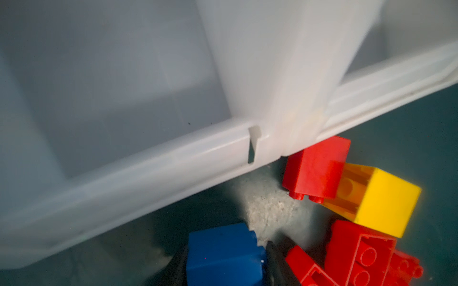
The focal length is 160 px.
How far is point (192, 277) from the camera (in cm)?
7.7
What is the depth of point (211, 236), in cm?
9.8
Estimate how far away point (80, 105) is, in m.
0.086
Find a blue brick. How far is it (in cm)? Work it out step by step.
Position in the image: (223, 262)
Endpoints: (187, 254), (265, 254)
Size in the image = 265 − 187 = 78 px
Actual size ≈ 4.1 cm
Depth = focal length × actual size / size in the image = 160 × 4.1 / 78 = 8.4 cm
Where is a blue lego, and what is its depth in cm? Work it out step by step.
Position in the image: (223, 247)
Endpoints: (187, 254), (266, 254)
Size in the image = 266 − 187 = 79 px
Actual size ≈ 4.1 cm
Depth = focal length × actual size / size in the image = 160 × 4.1 / 79 = 8.3 cm
